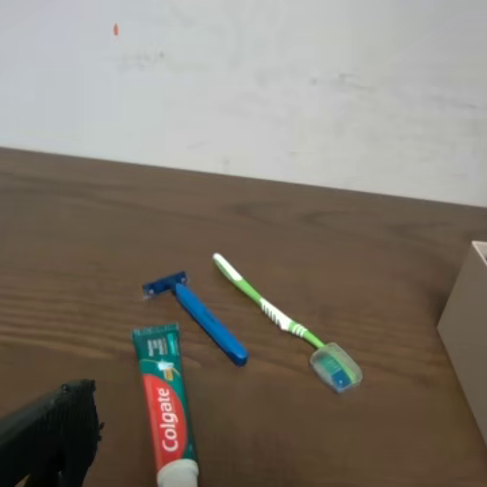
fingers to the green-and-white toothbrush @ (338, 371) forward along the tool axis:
6.8 inches
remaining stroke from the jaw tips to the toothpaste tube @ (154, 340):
7.3 inches
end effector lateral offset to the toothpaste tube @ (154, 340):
4.1 inches left
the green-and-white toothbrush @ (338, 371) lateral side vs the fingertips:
right
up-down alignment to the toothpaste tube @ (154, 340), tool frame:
5.1 inches down
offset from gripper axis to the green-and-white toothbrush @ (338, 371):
1.1 inches right, 5.8 inches down
